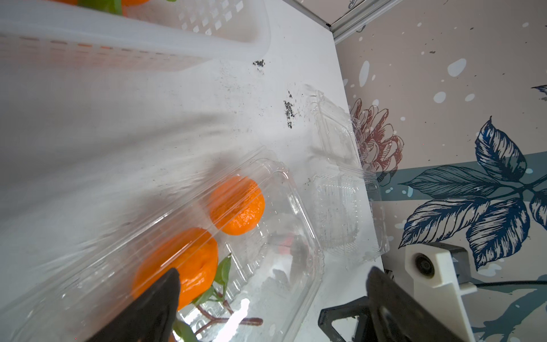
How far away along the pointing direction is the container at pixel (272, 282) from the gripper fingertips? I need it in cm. 11 cm
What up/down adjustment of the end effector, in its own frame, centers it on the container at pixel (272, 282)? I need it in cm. Down by 17 cm
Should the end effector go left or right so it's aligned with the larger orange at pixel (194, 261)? Left
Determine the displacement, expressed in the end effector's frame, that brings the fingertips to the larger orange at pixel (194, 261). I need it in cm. Left by 6 cm, down by 4 cm and forward by 4 cm
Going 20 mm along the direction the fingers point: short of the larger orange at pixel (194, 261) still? Yes
